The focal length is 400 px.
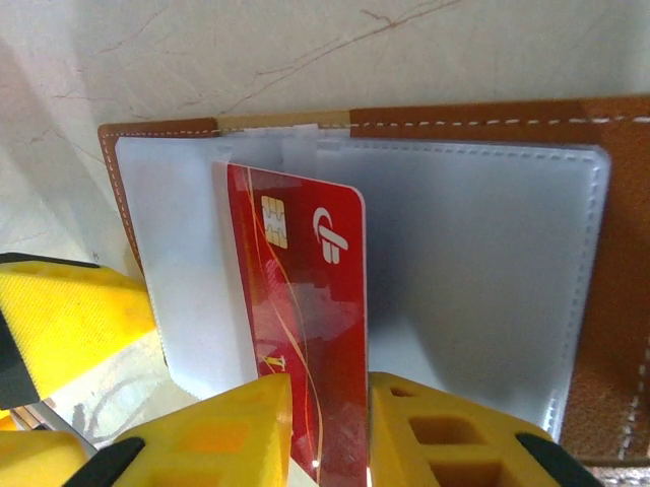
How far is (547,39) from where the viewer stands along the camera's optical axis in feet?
0.209

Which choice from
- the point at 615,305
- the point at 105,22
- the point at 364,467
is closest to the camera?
the point at 615,305

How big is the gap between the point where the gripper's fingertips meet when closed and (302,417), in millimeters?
16

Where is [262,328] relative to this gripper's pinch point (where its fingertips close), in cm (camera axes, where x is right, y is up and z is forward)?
(-1.7, 1.3, 1.5)

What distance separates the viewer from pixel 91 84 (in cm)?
14.5

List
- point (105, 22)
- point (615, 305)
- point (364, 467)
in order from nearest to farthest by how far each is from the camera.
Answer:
point (615, 305), point (364, 467), point (105, 22)

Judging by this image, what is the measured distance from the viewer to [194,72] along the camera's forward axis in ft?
0.369

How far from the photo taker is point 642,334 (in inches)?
2.61

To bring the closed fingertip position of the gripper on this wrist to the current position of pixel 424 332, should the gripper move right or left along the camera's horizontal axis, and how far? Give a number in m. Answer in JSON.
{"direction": "right", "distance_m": 0.022}

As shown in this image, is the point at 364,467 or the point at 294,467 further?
the point at 294,467

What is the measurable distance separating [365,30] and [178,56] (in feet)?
0.201

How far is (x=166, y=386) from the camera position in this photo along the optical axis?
0.623 feet

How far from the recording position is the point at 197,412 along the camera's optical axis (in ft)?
0.236

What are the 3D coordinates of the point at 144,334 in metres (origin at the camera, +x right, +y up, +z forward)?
(-0.074, -0.038, 0.168)

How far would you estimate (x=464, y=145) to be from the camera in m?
0.073

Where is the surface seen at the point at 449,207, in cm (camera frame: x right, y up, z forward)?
(2.5, 0.7, 7.8)

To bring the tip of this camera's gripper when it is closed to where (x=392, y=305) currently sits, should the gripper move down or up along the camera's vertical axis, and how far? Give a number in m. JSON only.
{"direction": "up", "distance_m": 0.021}

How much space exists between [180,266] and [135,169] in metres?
0.033

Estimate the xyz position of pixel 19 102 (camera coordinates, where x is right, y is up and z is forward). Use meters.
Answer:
(-0.141, 0.067, 0.185)

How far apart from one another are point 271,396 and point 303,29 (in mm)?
79

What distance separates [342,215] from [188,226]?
61 millimetres

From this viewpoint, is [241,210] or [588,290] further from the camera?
[241,210]

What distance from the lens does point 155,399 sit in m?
0.203

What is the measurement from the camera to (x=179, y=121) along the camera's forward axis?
0.400ft

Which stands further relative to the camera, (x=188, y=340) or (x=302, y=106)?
(x=188, y=340)

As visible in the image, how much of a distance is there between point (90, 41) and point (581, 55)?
148 millimetres
